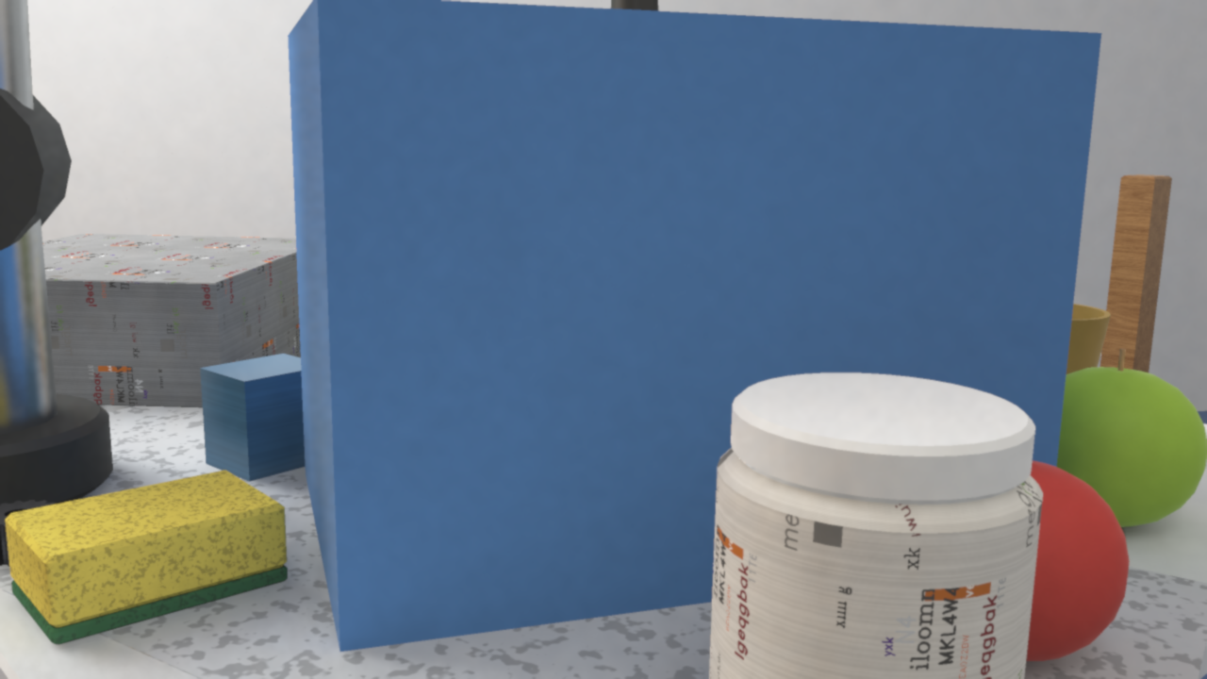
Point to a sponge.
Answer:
(143, 553)

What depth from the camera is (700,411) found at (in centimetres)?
40.6

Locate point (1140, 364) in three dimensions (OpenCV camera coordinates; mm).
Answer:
(947, 44, 1919)

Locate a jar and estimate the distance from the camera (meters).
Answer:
(873, 532), 0.261 meters

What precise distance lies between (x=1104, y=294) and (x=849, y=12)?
1.143 meters

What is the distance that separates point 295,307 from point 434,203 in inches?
19.61

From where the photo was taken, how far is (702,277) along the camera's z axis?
0.395 metres

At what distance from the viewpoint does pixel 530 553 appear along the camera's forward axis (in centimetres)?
39.5

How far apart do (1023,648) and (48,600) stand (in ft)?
1.038

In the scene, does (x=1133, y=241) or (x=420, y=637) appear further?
(x=1133, y=241)

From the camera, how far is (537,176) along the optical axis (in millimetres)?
369

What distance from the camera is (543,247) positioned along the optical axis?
374mm

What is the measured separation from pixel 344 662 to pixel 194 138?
254.5 cm

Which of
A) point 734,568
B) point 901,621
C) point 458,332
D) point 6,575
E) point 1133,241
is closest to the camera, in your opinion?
point 901,621

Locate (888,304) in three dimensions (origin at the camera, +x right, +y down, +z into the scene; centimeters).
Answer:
(11.1, -1.4, 42.3)

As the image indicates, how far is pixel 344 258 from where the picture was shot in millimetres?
354

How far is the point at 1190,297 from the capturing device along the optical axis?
3250mm

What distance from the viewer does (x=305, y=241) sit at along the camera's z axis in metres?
0.465

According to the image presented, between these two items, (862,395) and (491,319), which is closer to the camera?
(862,395)
